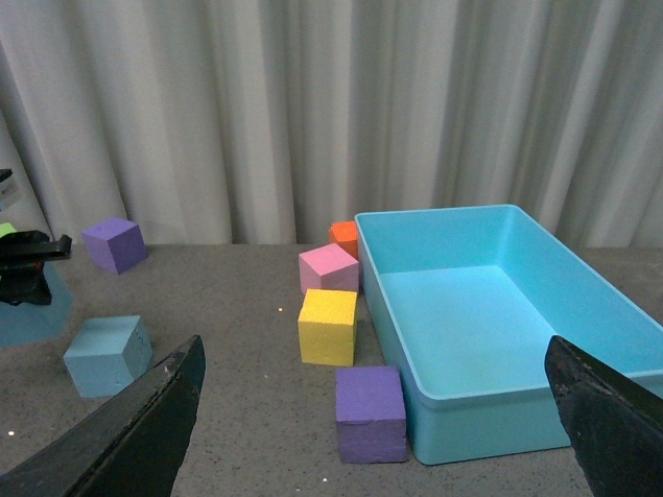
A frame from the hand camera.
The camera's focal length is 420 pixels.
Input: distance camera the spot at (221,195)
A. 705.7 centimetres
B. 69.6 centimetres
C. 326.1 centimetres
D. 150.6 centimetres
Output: B
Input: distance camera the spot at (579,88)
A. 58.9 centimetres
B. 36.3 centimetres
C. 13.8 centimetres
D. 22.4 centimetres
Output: A
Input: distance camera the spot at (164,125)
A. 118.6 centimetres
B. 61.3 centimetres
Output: B
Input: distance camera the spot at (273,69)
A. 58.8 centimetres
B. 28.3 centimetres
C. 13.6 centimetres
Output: A
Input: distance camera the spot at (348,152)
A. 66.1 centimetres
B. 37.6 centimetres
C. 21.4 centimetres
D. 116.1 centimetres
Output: A
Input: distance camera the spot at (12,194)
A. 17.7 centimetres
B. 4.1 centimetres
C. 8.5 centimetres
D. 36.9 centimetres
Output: D
